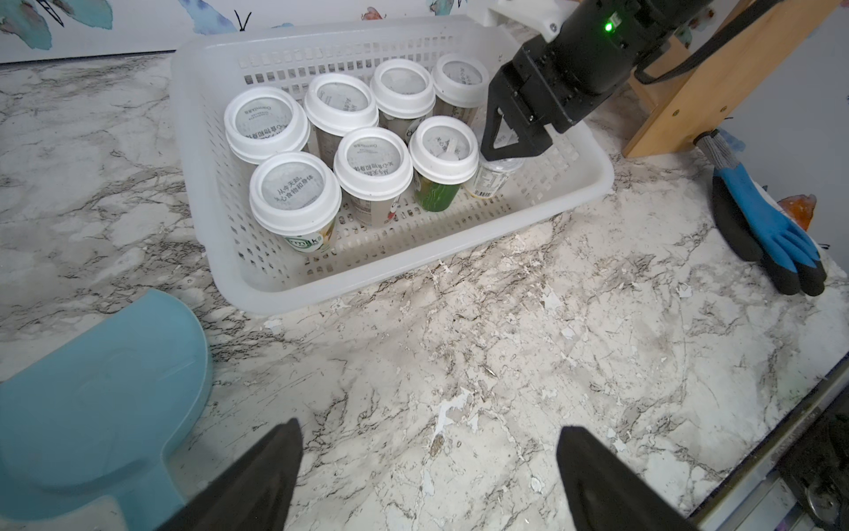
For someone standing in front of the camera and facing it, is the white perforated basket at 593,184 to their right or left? Left.
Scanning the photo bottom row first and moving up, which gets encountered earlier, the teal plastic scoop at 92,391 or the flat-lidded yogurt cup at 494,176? The teal plastic scoop.
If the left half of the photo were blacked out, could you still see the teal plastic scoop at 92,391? No.
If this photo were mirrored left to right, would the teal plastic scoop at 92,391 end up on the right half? Yes.
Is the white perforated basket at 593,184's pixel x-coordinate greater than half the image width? Yes.
